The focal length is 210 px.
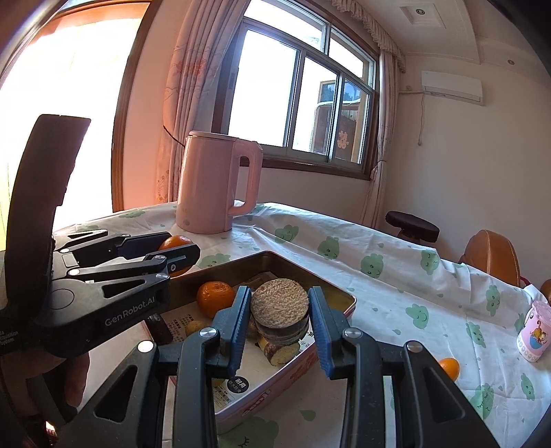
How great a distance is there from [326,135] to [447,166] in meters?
1.438

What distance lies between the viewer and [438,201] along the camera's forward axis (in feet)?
6.008

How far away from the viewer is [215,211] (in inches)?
17.15

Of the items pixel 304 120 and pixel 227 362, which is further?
pixel 304 120

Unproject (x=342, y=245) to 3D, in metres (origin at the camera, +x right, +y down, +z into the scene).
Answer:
(0.127, 0.017, 0.402)

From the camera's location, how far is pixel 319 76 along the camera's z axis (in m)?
1.418

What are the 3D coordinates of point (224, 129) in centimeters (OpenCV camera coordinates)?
(-31.2, -62.8, 108.9)

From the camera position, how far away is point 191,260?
0.533 ft

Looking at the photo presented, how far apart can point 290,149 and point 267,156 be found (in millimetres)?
239

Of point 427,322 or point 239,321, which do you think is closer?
point 239,321

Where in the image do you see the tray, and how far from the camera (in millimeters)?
(339, 293), 237 millimeters

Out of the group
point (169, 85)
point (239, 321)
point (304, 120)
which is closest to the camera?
point (239, 321)

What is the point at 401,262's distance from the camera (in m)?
0.349

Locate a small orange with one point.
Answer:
(448,367)

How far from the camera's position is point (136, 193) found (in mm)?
901

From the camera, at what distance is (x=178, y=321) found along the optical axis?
0.672 feet

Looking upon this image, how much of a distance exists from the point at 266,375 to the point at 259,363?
0.016m

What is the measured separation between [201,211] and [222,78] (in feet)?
3.243

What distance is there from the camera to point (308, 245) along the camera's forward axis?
0.429 meters
